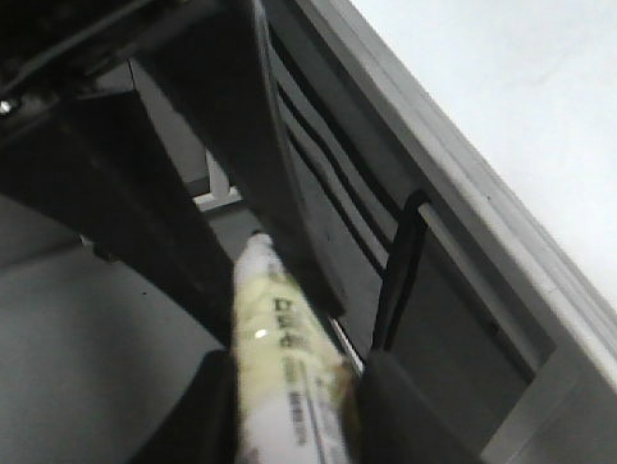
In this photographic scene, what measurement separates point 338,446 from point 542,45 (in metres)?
0.264

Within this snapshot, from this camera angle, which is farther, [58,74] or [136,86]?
[136,86]

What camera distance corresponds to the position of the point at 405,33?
35.4 centimetres

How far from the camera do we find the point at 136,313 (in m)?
1.274

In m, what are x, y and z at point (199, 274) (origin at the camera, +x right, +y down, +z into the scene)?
(-0.022, 0.009, 0.128)

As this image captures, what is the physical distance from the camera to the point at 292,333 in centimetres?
11.0

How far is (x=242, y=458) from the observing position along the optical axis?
0.301ft

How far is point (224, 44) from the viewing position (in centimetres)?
11.4

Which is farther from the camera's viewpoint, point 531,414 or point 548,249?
point 531,414

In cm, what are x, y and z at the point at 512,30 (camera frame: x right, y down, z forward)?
(10.1, -10.0, 31.3)

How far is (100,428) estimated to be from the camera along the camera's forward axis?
1.127 m

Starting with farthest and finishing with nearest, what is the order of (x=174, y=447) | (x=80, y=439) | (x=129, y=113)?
(x=80, y=439) → (x=129, y=113) → (x=174, y=447)

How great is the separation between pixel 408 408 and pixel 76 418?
1177 mm

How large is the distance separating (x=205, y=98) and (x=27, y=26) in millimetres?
32

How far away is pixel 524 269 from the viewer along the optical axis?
0.276 m

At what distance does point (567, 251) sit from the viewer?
0.271 m

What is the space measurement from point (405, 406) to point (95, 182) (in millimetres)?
71

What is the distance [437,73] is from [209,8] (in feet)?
0.798

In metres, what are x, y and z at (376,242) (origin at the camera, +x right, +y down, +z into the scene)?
(0.059, 0.009, 0.539)

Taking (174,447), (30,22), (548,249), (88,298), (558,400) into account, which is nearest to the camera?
(174,447)

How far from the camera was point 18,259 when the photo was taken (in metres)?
1.340

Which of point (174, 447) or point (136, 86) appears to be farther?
point (136, 86)

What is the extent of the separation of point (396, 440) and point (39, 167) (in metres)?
0.082
